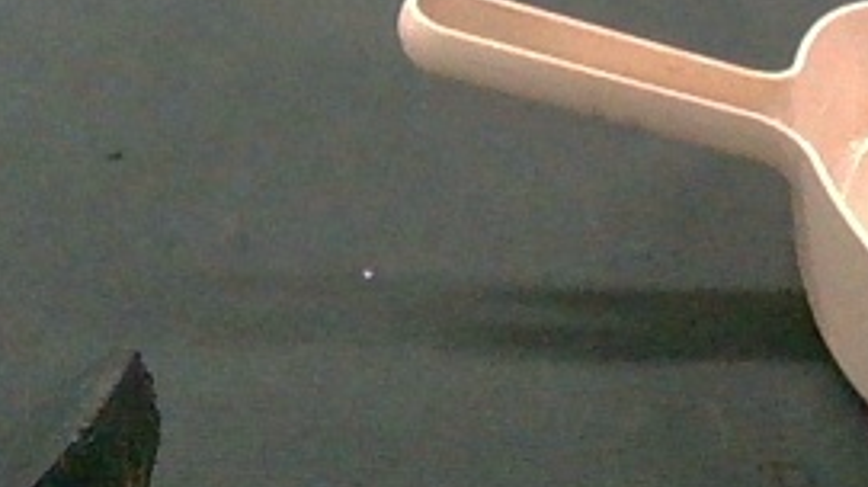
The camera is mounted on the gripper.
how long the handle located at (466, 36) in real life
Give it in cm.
11.2cm

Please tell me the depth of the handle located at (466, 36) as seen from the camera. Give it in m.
0.367m

